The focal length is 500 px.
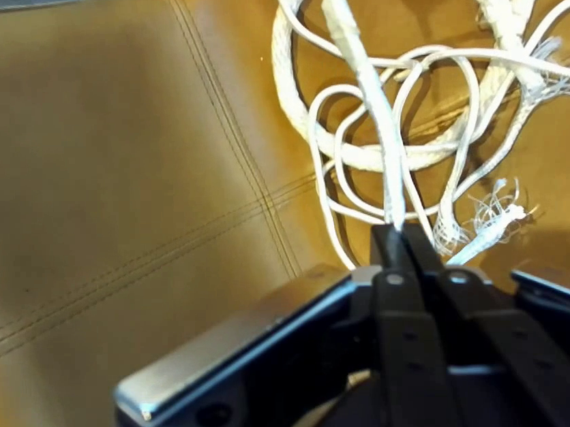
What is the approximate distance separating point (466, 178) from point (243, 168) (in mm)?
191

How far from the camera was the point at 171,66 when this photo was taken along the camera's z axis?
1.325ft

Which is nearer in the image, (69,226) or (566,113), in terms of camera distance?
(69,226)

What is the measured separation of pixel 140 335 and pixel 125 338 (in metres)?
0.011

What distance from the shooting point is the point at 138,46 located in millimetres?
385

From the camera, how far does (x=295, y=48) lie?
430 millimetres

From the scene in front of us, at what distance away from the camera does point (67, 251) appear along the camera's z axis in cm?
31.1

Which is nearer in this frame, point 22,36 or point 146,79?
point 22,36

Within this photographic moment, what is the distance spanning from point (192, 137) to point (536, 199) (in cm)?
28.3

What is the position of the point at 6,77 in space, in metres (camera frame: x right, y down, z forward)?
(-0.163, -0.080, 0.304)

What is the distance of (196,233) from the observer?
39.5cm

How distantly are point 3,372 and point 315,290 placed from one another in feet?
0.732

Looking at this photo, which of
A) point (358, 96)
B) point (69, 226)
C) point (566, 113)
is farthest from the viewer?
point (358, 96)

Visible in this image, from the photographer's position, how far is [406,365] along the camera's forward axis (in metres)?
0.087

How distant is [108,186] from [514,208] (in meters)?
0.311

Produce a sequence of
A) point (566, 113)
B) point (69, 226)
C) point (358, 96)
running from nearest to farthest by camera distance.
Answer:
1. point (69, 226)
2. point (566, 113)
3. point (358, 96)

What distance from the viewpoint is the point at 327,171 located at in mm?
446

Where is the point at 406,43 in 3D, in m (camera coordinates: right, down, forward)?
(0.099, -0.138, 0.398)

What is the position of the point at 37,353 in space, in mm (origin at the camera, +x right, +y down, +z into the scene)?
(-135, 77, 285)

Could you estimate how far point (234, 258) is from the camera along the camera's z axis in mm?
421

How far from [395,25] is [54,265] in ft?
0.997

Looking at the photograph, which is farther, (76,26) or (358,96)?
(358,96)

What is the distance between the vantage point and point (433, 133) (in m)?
0.409
